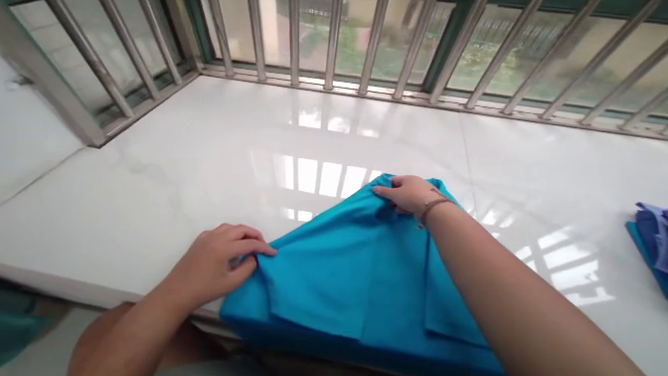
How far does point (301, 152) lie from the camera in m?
1.25

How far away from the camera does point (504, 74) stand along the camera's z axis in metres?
3.79

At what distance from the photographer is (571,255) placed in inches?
74.01

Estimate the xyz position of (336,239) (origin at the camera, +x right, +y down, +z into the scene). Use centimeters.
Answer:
(0.5, 10.3, 55.0)

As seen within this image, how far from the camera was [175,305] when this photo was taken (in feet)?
1.40

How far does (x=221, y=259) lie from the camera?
1.525ft

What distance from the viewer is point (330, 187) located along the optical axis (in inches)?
59.71

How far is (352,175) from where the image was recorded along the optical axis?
4.401 feet

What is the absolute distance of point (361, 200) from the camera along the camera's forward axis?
0.59m

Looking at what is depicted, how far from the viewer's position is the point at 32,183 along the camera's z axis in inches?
22.50

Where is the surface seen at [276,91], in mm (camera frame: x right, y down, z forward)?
(-176, -380, 874)
